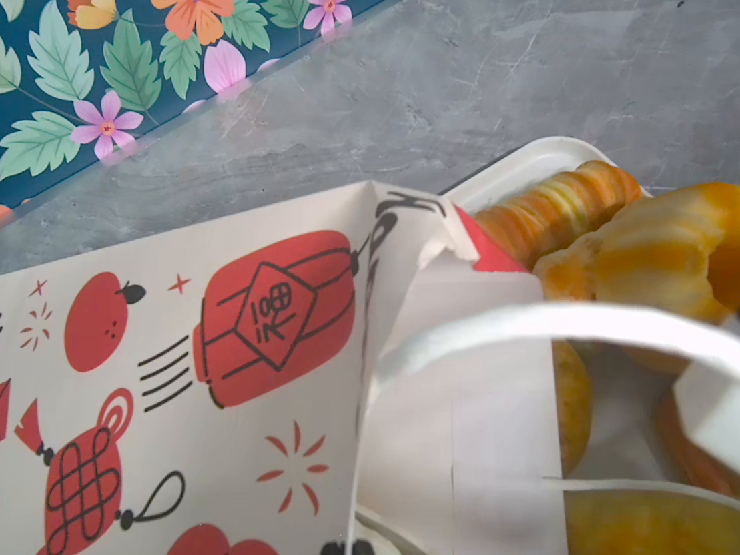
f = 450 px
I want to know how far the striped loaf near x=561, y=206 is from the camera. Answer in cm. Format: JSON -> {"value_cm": 29.8}
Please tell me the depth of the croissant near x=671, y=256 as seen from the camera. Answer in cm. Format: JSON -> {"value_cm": 20.7}
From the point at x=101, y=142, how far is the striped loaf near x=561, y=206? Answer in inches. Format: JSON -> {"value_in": 16.0}
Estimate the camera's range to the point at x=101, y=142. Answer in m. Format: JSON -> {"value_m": 0.425}
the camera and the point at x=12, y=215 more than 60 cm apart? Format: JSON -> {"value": false}
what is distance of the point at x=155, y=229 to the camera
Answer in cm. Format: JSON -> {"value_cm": 36.5}
